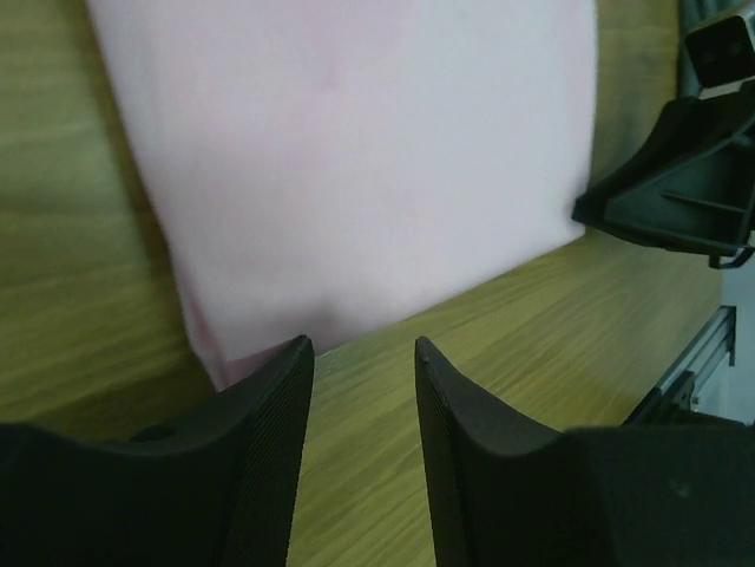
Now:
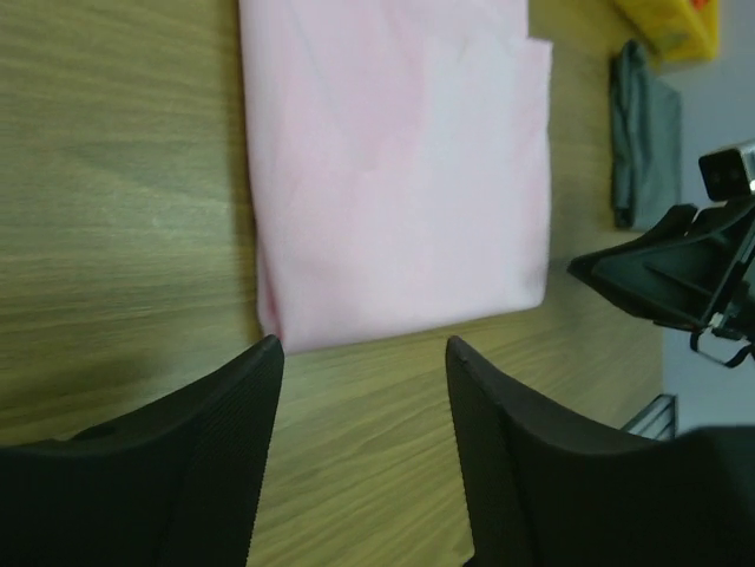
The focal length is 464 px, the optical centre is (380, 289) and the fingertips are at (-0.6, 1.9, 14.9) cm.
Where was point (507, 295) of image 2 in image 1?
[547, 233]
